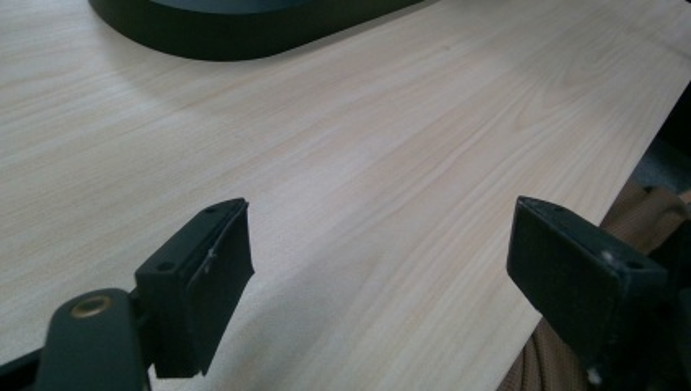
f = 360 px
### What's the camera's distance to the surface at <7, 134>?
15.1 cm

### Camera-to-surface at <271, 160> range?
17.4 cm

### Which sits further from the lens, the surface at <414, 39> or the surface at <448, 139>?
the surface at <414, 39>

### Say whether the surface at <46, 95> is located less than 10 cm from the camera that shot this. (yes/no)
no

